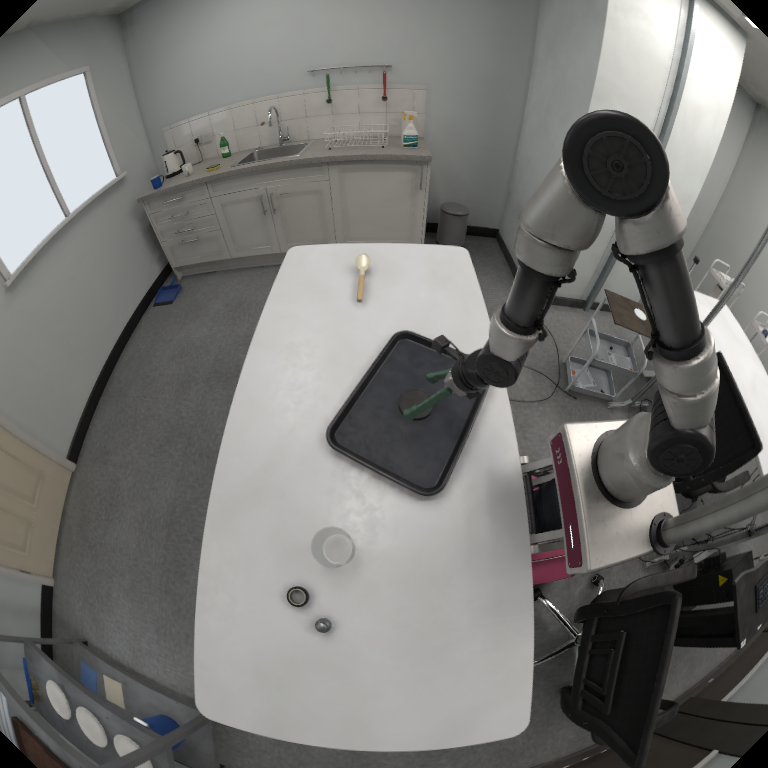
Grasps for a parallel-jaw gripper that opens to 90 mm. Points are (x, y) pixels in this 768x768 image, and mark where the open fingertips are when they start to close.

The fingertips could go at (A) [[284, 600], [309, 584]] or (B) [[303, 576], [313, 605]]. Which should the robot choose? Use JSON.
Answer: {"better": "A", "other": "slips"}

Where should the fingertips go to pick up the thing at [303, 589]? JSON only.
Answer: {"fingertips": [[293, 582], [305, 610]]}

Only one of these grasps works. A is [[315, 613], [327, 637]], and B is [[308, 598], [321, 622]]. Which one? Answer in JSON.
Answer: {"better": "A", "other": "finger_hits_object"}

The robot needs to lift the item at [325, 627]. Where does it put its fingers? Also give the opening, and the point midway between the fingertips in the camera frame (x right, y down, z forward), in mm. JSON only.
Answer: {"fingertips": [[315, 615], [334, 632]], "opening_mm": 53, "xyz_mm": [-119, 482, 488]}

